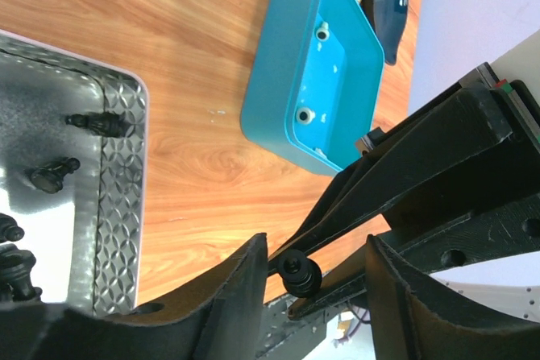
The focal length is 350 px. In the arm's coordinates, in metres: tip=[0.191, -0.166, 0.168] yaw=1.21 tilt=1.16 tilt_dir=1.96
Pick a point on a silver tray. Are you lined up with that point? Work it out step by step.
Silver tray: at (120, 193)
Where the gripper would land, going straight down: (308, 235)
Offset right in the image: about -0.003 m
Offset up in the image: about 0.003 m
Image right, in the arm's axes = (cos(yaw), sin(yaw)) = (cos(1.21), sin(1.21)) = (0.353, 0.936)
Image up, in the arm's axes = (-sin(yaw), cos(yaw)) = (-0.936, 0.353)
Move = offset right * image right + offset up * image up = -0.003 * (0.353, 0.936) + 0.003 * (-0.936, 0.353) = (-0.004, -0.002) m
New position = tip + move = (0.191, -0.166) + (-0.004, -0.002) = (0.187, -0.168) m
Length of the move = sqrt((-0.004)^2 + (-0.002)^2) = 0.004 m
Lined up (within 0.02 m)? 0.004 < 0.02, so yes
